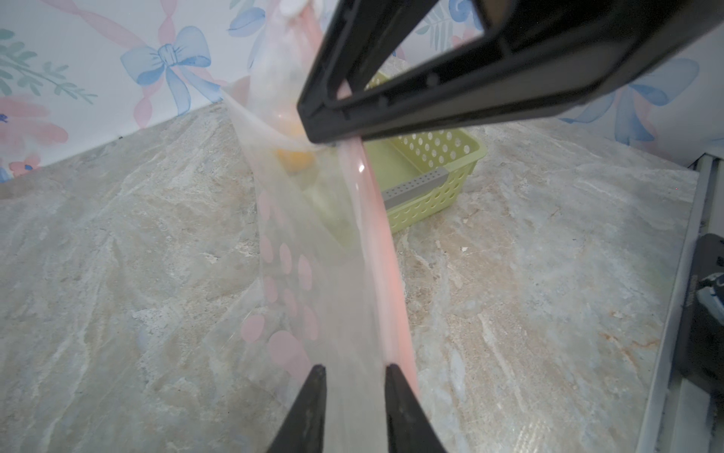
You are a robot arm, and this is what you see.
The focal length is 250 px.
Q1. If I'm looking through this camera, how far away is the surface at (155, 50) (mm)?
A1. 437 mm

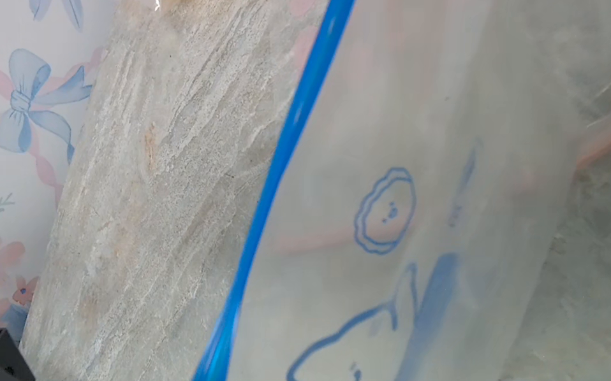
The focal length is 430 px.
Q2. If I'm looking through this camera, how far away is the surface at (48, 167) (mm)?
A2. 591 mm

